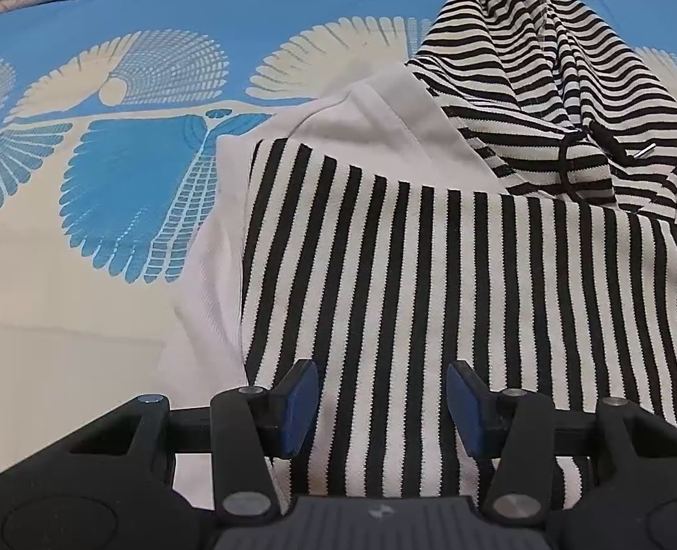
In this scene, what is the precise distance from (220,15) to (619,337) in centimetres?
49.2

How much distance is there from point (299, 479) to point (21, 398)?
18.6 cm

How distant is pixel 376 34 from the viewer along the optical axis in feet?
1.287

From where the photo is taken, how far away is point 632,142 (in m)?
0.284

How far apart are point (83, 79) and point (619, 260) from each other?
0.520 meters

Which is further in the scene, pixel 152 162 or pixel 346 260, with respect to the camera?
pixel 152 162

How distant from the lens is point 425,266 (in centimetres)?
24.1

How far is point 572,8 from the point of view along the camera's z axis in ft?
1.264

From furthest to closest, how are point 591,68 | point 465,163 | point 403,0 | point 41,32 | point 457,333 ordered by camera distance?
1. point 41,32
2. point 403,0
3. point 591,68
4. point 465,163
5. point 457,333

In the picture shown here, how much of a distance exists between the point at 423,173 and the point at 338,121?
0.070 metres

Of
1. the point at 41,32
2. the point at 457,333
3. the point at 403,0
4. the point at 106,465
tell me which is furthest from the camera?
the point at 41,32

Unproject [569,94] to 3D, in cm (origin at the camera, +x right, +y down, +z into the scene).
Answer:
(18.2, -14.5, 31.2)

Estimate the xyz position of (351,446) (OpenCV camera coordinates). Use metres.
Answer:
(0.004, 0.075, 0.190)

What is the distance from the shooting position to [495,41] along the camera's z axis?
14.95 inches

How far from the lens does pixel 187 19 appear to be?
45.1 cm

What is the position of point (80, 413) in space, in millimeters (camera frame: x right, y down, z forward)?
(-147, 78, 221)

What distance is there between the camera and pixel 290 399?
106mm

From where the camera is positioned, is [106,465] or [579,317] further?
[579,317]

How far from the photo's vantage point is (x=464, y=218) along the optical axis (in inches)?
10.01

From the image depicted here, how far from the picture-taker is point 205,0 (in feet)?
1.555

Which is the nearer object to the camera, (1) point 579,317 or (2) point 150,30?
(1) point 579,317

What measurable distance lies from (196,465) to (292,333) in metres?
0.079

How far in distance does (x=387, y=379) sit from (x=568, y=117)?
0.241 metres
